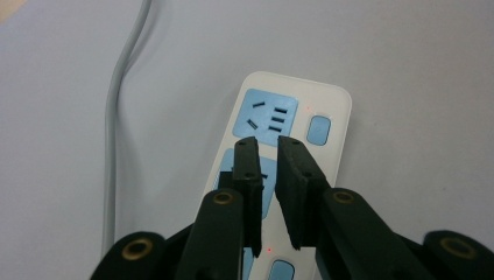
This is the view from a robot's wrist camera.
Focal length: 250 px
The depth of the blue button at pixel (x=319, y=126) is 15.4 cm.
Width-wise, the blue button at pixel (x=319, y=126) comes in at 1.2 cm.
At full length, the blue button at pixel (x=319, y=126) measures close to 1.8 cm.
